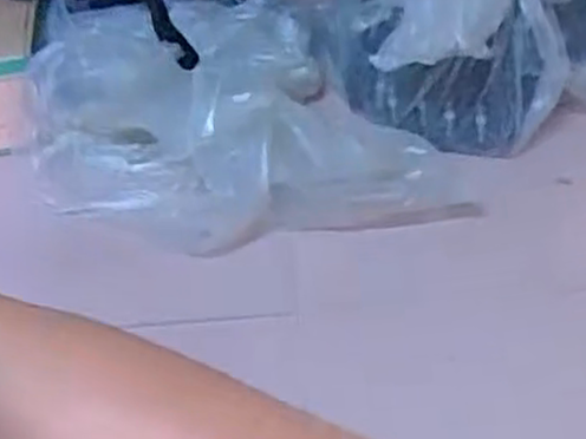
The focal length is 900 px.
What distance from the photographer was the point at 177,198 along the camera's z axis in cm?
127.2

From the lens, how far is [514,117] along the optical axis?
1.286 meters

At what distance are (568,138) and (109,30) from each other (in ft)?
2.266

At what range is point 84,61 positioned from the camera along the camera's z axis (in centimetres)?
129.4

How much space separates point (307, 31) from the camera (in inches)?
52.88

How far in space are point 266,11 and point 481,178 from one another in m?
0.397

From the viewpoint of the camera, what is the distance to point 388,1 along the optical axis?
1.207 meters

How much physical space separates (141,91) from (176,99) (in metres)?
0.059

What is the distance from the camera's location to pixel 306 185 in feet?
3.975

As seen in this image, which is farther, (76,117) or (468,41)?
(76,117)

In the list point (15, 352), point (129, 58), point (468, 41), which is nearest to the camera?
point (15, 352)

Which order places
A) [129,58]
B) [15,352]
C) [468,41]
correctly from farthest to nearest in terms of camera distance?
[129,58] > [468,41] > [15,352]

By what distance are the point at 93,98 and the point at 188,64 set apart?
0.550 ft

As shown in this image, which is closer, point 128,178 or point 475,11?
point 475,11

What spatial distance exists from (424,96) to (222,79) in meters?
0.284

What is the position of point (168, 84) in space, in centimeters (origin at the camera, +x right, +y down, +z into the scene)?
(-17.7, -19.2, 126.9)

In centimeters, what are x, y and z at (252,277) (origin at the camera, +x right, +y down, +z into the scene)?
(-5.6, 7.9, 122.0)

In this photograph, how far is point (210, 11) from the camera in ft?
4.084

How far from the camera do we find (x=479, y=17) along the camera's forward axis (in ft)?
3.777

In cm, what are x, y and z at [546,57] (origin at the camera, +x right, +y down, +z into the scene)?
(35.3, -22.7, 127.5)

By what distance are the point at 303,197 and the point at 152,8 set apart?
34.5cm

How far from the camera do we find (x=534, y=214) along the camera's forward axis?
1.226 m
